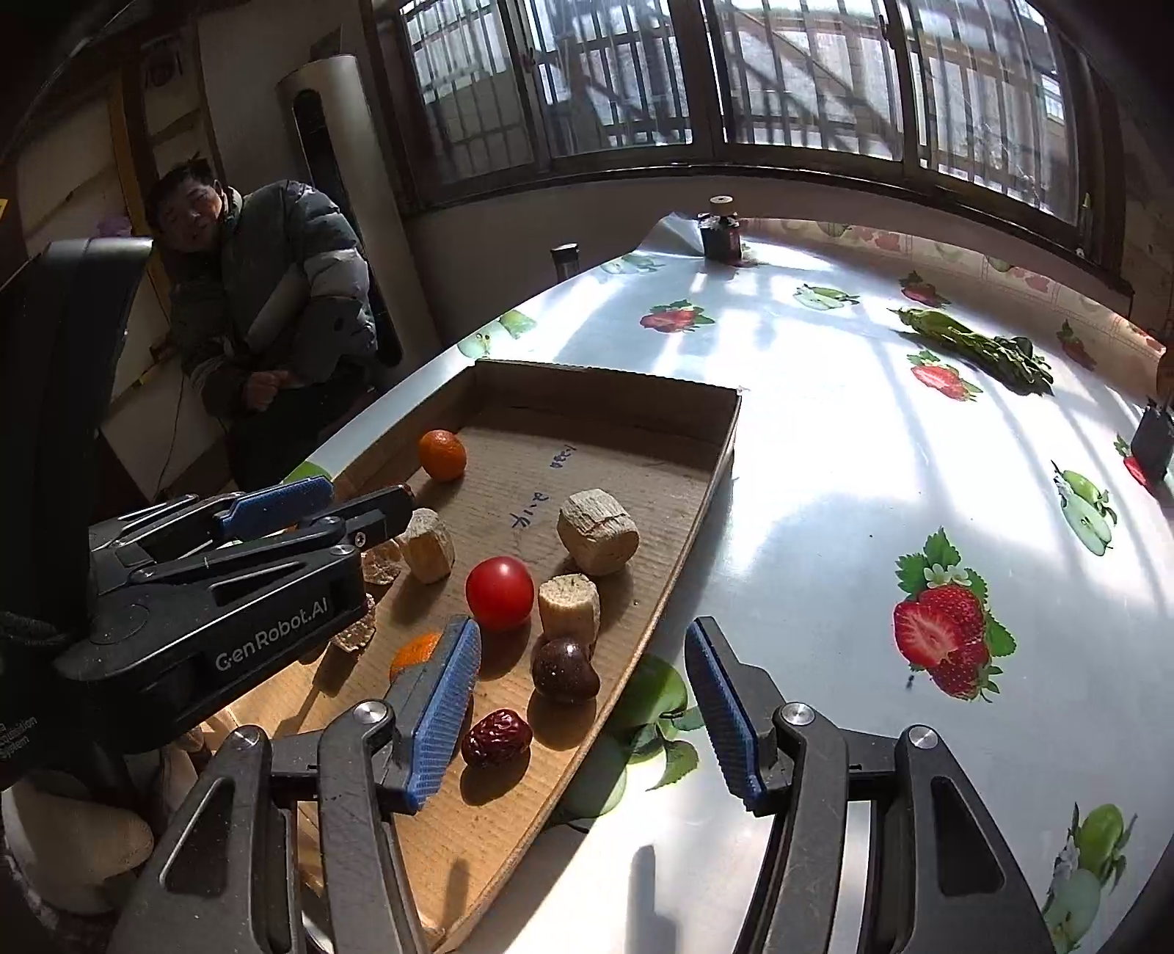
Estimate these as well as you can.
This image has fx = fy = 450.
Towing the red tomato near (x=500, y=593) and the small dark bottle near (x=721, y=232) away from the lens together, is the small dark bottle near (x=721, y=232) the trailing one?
no
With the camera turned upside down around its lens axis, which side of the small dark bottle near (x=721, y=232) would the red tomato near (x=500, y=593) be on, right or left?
right
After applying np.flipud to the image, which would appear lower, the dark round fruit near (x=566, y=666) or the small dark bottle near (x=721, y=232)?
the small dark bottle
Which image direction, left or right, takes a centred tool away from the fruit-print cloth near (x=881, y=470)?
left
